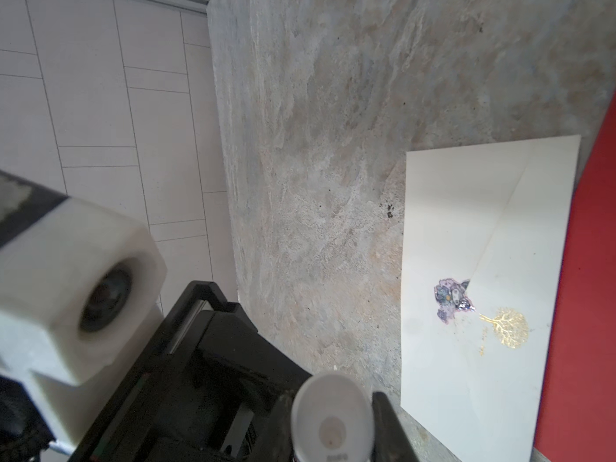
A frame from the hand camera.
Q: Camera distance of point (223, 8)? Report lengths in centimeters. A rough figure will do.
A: 57 centimeters from the camera.
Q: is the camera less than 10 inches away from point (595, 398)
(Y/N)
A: Y.
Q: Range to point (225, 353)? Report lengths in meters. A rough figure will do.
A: Depth: 0.12 meters.
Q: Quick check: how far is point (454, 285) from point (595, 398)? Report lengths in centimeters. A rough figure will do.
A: Just about 9 centimeters.
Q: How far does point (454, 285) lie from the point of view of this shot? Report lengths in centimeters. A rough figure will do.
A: The camera is 21 centimeters from point (454, 285).
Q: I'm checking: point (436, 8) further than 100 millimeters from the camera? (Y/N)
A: Y.
